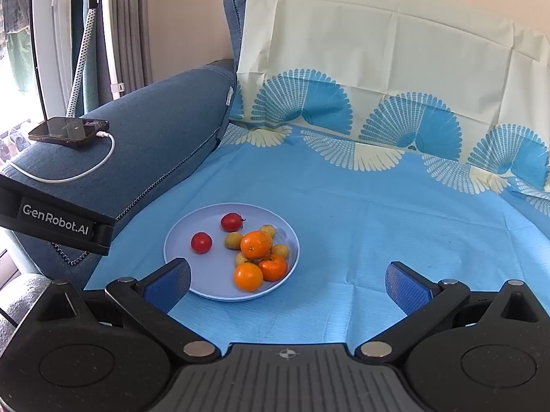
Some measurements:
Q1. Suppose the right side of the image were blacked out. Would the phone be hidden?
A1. no

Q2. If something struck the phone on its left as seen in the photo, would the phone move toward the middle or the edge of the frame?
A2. the middle

